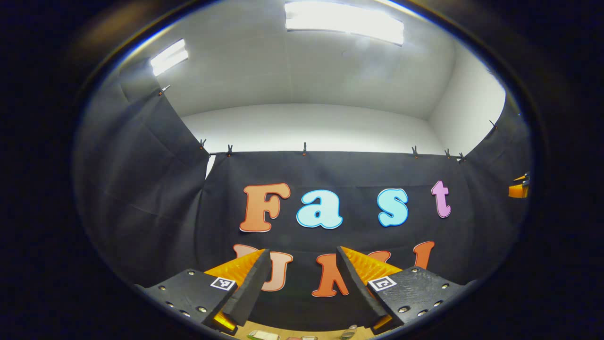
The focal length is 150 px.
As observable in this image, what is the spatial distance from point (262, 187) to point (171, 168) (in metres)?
0.443

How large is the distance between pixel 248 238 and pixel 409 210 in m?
0.811

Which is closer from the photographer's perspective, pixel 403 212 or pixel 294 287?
pixel 294 287

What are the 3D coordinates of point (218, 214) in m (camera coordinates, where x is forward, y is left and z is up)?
(0.622, 0.400, -0.225)

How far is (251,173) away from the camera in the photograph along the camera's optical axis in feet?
2.425

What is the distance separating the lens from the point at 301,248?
1.808 feet

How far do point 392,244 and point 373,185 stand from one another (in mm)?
352

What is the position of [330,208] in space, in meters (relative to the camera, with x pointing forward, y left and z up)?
(0.647, -0.127, -0.180)

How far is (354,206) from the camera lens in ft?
2.151

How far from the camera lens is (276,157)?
787mm

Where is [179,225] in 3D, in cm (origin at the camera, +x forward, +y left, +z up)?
(46.5, 53.7, -26.1)

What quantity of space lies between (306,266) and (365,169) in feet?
1.954

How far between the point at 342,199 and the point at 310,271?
1.285 ft

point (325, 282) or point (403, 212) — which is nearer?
point (325, 282)

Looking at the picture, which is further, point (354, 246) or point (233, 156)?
point (233, 156)

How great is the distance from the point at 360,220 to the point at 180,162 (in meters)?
0.886

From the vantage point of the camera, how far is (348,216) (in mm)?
633

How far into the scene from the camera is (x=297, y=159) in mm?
776

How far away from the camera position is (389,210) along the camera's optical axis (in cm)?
63.6

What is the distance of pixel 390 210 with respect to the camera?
637 millimetres

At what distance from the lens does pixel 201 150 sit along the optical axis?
27.28 inches
